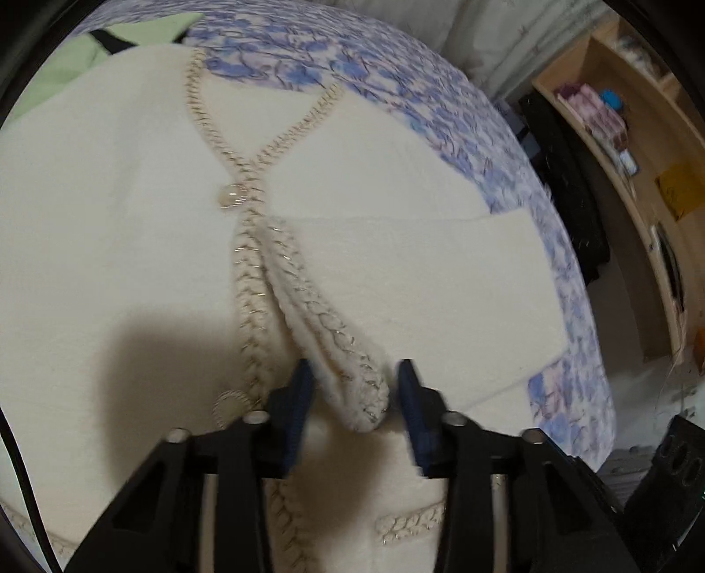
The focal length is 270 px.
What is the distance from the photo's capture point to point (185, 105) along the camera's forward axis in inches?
6.45

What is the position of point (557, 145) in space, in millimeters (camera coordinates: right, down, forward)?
(778, -581, 677)

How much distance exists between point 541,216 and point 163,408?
648mm

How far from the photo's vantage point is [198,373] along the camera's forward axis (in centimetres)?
11.6

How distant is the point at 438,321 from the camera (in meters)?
0.184

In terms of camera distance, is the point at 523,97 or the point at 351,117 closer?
the point at 351,117

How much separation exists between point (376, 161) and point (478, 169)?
0.251 metres

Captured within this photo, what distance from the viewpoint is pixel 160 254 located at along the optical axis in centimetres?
12.4

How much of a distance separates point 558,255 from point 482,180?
24.4 centimetres

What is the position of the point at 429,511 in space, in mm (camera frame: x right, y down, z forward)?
(49, 134, 128)

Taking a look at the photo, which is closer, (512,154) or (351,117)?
(351,117)

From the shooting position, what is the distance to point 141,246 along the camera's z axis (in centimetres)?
11.9

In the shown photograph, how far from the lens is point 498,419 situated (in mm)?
188

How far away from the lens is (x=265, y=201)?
169mm

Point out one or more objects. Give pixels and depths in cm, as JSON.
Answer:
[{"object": "bed", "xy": [396, 79], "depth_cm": 38.0}]

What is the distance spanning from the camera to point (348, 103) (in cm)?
24.8

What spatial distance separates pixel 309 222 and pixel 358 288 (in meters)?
0.055
